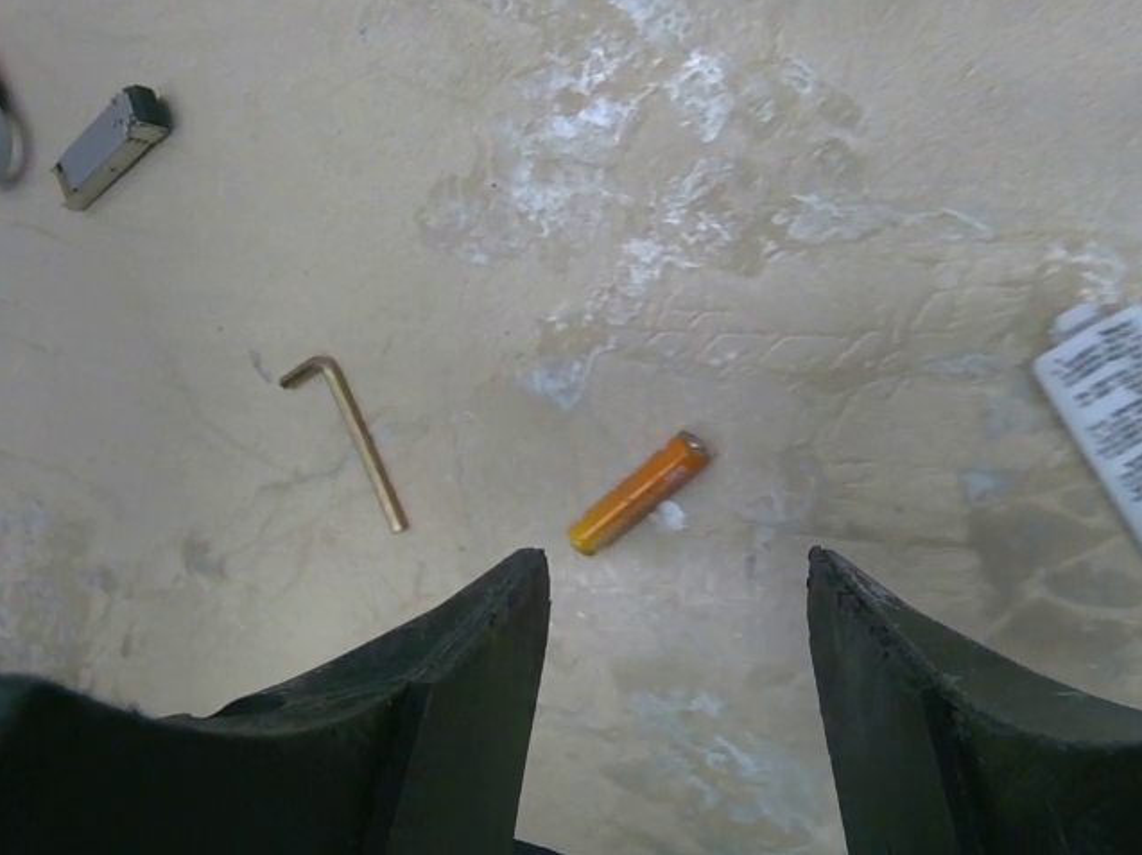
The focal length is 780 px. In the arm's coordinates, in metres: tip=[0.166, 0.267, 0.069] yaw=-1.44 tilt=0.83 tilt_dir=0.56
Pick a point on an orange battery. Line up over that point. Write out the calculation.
Orange battery: pixel (678, 461)
Where the gripper would land: (762, 524)
Offset right in the picture ≈ -0.019 m
Offset up in the picture ≈ 0.016 m
Picture right, in the arm's axes = (cos(yaw), sin(yaw)) = (cos(-1.44), sin(-1.44)) = (0.130, -0.991)
Picture up, in the arm's axes = (-sin(yaw), cos(yaw)) = (0.991, 0.130)
Move = offset right * picture right + offset up * picture up = -0.019 * (0.130, -0.991) + 0.016 * (0.991, 0.130) = (0.013, 0.021) m
Target = tip + move = (0.166, 0.267) + (0.013, 0.021) = (0.179, 0.288) m
Length of the move = sqrt(0.013^2 + 0.021^2) = 0.025 m
Lined up to begin with (within 0.02 m)? 0.025 >= 0.02, so no
